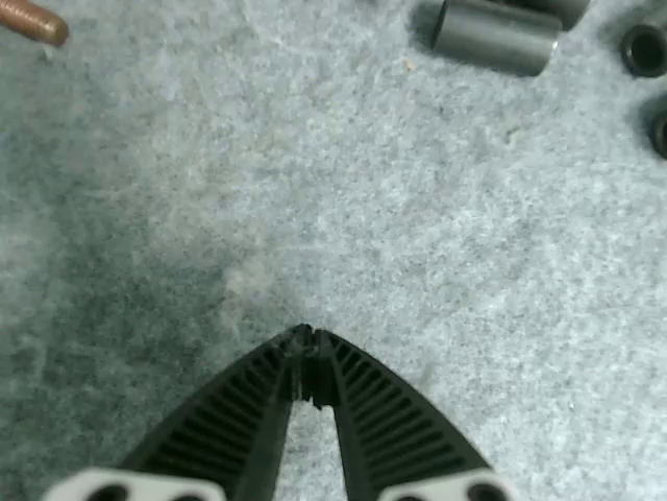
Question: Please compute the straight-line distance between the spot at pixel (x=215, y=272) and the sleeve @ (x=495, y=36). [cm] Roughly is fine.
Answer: It's about 11 cm.

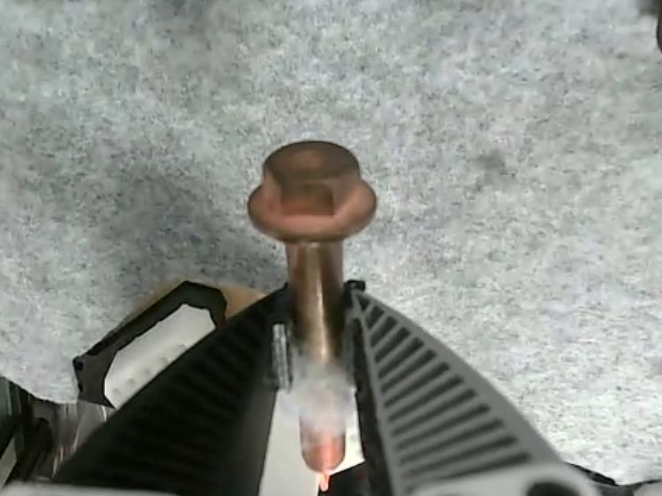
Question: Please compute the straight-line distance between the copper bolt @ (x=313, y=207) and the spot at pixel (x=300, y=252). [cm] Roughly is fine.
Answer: It's about 1 cm.

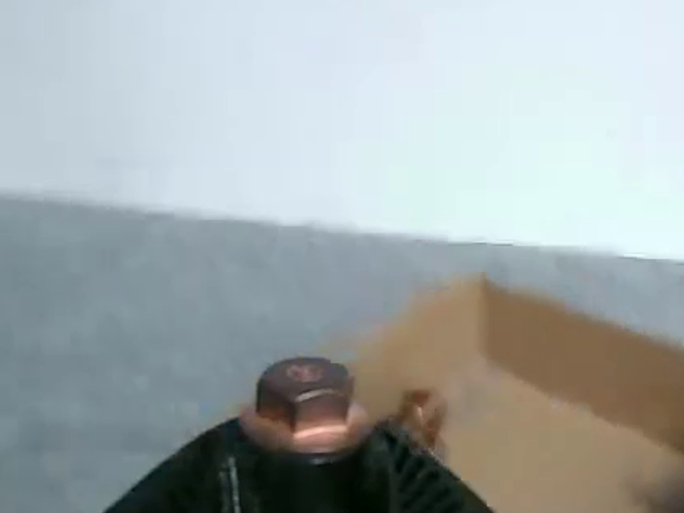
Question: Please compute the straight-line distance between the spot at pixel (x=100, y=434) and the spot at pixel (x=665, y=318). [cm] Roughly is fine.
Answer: It's about 30 cm.

